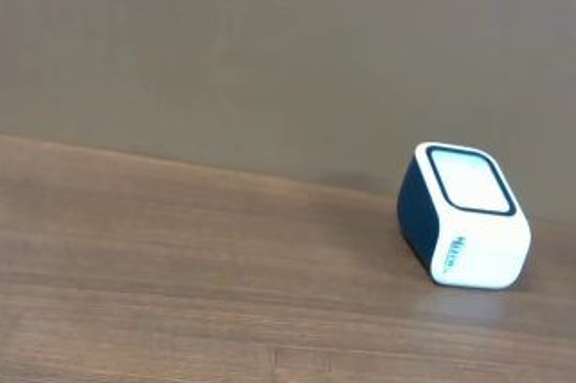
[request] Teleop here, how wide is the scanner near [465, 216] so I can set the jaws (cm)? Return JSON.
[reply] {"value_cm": 11.4}
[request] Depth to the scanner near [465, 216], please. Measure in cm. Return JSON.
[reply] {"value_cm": 48.0}
